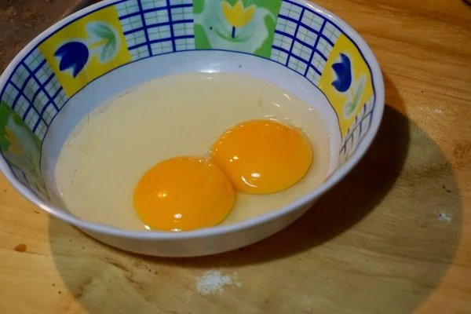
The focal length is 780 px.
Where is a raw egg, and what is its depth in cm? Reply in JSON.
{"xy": [184, 195], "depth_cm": 30.8}
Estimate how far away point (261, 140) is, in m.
0.327
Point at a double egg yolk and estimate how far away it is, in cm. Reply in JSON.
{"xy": [221, 176], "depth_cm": 31.8}
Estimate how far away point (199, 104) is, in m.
0.361
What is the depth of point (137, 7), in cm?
35.0
